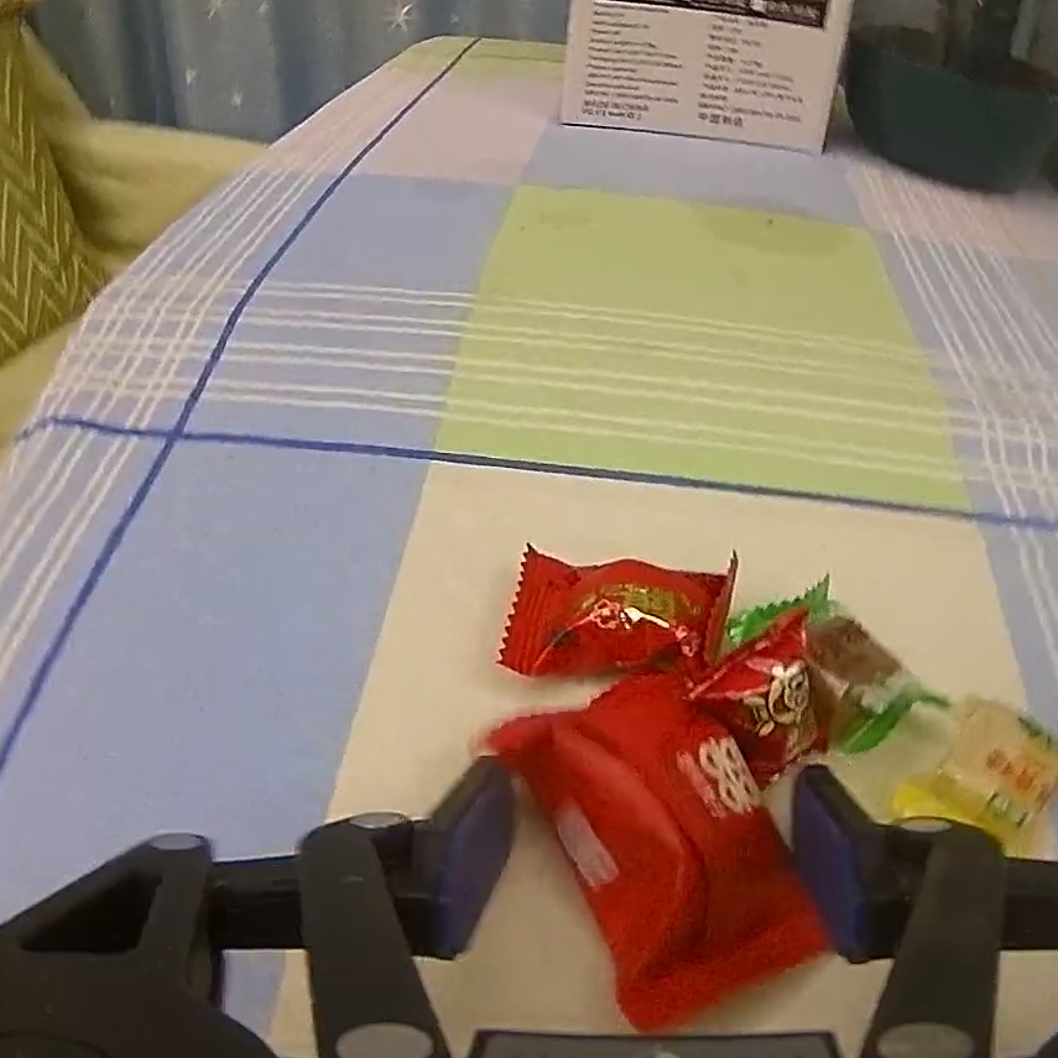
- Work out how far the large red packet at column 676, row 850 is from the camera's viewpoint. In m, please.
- Roughly 0.138m.
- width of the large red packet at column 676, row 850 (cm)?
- 3.4cm wide.
